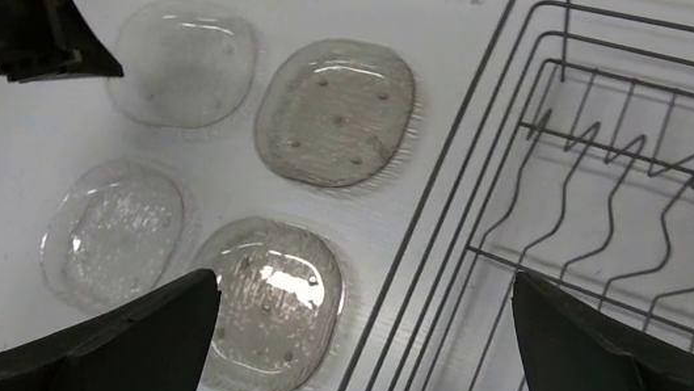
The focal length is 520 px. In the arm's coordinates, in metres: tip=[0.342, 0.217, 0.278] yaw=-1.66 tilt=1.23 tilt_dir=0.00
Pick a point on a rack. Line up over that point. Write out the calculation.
Rack: at (614, 162)
Spot straight below the gripper: (462, 357)
Offset right in the image: about 0.126 m
Offset up in the image: about 0.143 m
Image right, in the arm's axes = (cos(yaw), sin(yaw)) = (cos(-1.66), sin(-1.66)) = (-0.089, -0.996)
Image up, in the arm's axes = (-sin(yaw), cos(yaw)) = (0.996, -0.089)
Move = offset right * image right + offset up * image up = 0.126 * (-0.089, -0.996) + 0.143 * (0.996, -0.089) = (0.131, -0.138) m
Target = tip + move = (0.342, 0.217) + (0.131, -0.138) = (0.473, 0.079) m
Length of the move = sqrt(0.131^2 + (-0.138)^2) = 0.190 m
Lined up before moving (within 0.02 m)? 0.190 >= 0.02, so no
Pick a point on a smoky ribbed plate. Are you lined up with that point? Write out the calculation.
Smoky ribbed plate: at (335, 112)
Spot straight below the gripper: (462, 357)
Offset right in the image: about -0.104 m
Offset up in the image: about 0.220 m
Image right, in the arm's axes = (cos(yaw), sin(yaw)) = (cos(-1.66), sin(-1.66)) = (-0.089, -0.996)
Image up, in the arm's axes = (-sin(yaw), cos(yaw)) = (0.996, -0.089)
Move = offset right * image right + offset up * image up = -0.104 * (-0.089, -0.996) + 0.220 * (0.996, -0.089) = (0.228, 0.084) m
Target = tip + move = (0.342, 0.217) + (0.228, 0.084) = (0.570, 0.301) m
Length of the move = sqrt(0.228^2 + 0.084^2) = 0.243 m
Lined up (within 0.02 m)? 0.243 >= 0.02, so no
